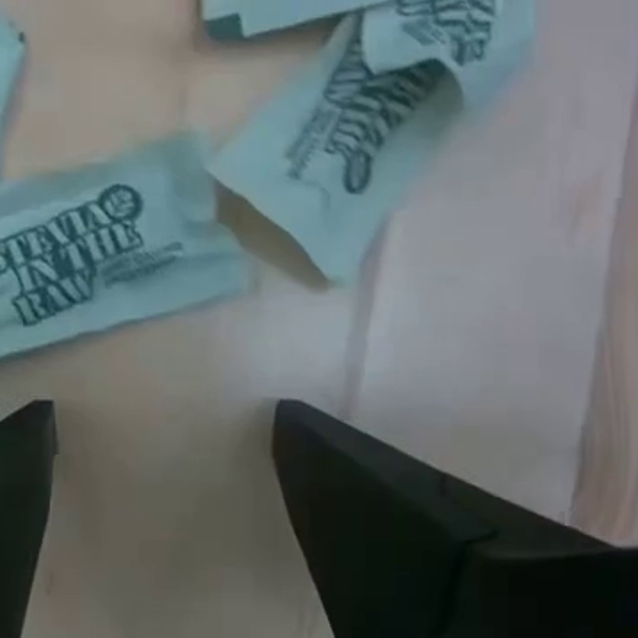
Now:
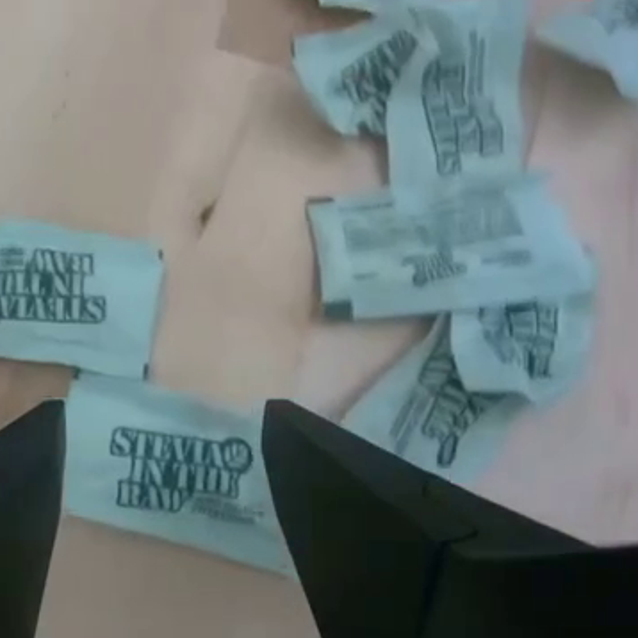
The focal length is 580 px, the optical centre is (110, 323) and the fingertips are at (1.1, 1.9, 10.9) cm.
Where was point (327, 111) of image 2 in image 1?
out of view
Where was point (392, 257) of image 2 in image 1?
out of view
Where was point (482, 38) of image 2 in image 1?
out of view
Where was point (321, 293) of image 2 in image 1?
[203, 9]
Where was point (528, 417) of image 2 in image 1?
[461, 126]
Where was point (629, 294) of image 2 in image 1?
out of view
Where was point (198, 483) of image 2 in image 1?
[95, 254]
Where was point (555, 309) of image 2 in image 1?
out of view
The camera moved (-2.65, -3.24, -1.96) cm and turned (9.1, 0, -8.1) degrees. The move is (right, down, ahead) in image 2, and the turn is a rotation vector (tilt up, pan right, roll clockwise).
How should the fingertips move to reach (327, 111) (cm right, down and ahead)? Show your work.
Same point in image 1: out of view, so can't triangulate
Estimated depth ≈ 14.5 cm
Right of the camera = (x - centre x) × depth / focal length = (327 - 110) × 14.5 / 580 = 5.4 cm
Down from the camera = (y - centre y) × depth / focal length = (111 - 323) × 14.5 / 580 = -5.3 cm
From the fingertips = (right, down, depth) - fingertips = (5.4, -5.3, 14.5) - (1.1, 1.9, 10.9) = (4.3, -7.2, 3.6) cm
Would the fingertips close on that exact spot? no
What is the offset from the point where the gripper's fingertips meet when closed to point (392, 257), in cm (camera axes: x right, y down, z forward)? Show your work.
Same point in image 1: out of view, so can't triangulate
Estimated depth ≈ 14.1 cm
Right of the camera = (x - centre x) × depth / focal length = (392 - 110) × 14.1 / 580 = 6.9 cm
Down from the camera = (y - centre y) × depth / focal length = (257 - 323) × 14.1 / 580 = -1.6 cm
From the fingertips = (right, down, depth) - fingertips = (6.9, -1.6, 14.1) - (1.1, 1.9, 10.9) = (5.8, -3.5, 3.2) cm
Would the fingertips close on that exact spot? no
